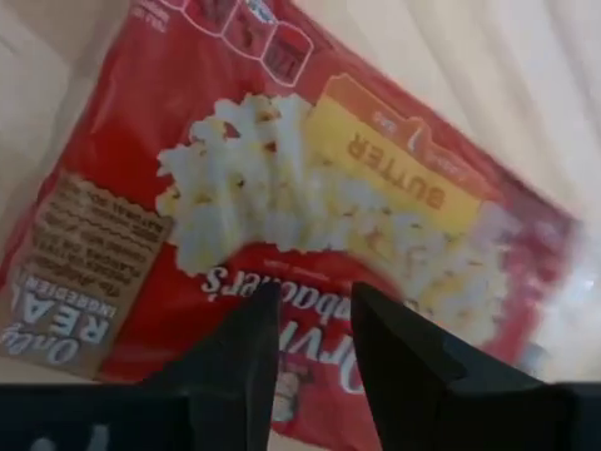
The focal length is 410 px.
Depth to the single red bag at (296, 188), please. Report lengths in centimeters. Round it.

11 cm

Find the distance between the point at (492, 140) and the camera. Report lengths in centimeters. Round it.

14 cm

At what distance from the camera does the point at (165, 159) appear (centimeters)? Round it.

9 cm

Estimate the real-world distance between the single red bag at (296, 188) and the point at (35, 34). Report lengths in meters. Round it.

0.07 m

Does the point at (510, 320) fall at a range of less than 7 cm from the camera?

no

